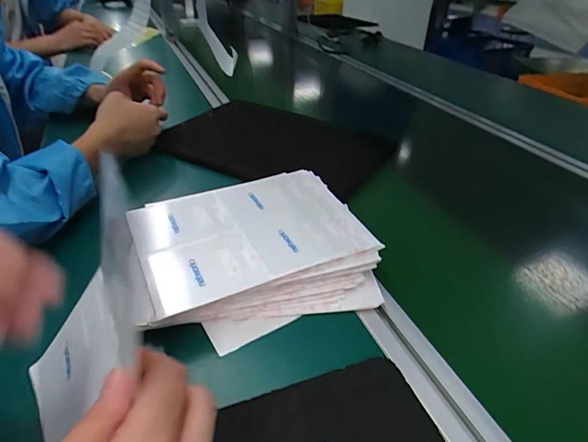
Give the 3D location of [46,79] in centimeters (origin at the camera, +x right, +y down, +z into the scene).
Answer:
(-45.3, -25.8, 69.0)

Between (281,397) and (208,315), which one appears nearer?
(281,397)

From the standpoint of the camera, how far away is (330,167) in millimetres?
755

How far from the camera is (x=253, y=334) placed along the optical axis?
0.32m

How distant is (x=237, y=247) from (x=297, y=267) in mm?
62

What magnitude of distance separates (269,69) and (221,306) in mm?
1820

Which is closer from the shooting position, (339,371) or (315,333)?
(339,371)

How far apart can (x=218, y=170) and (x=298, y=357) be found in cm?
31.0

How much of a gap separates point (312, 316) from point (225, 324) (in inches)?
3.03

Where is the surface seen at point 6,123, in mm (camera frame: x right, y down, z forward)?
(-417, -142, 547)

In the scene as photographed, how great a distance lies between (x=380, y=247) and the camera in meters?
0.36

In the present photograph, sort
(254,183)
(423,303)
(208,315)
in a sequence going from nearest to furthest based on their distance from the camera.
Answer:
1. (208,315)
2. (254,183)
3. (423,303)

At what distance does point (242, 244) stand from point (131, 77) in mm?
470

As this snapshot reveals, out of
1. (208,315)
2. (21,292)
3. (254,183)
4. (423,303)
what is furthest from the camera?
(423,303)

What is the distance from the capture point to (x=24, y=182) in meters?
0.39

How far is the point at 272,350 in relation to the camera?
1.050 ft

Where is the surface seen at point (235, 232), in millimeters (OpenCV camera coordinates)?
(-58, 12, 374)

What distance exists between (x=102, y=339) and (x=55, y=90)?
60.4 centimetres

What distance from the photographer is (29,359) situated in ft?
0.95

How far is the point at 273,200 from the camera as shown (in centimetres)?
42.0

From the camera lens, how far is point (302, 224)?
385 millimetres

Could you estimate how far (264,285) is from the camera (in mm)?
325

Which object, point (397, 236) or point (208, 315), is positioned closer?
point (208, 315)
